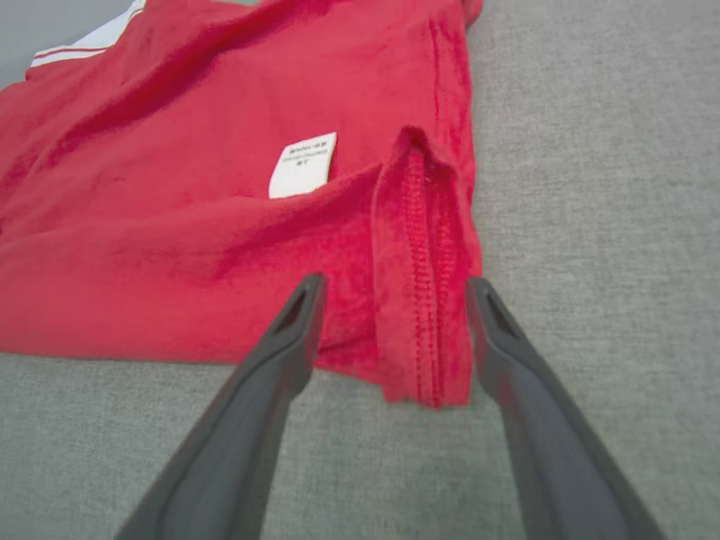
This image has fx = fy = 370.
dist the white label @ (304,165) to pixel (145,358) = 10.1 cm
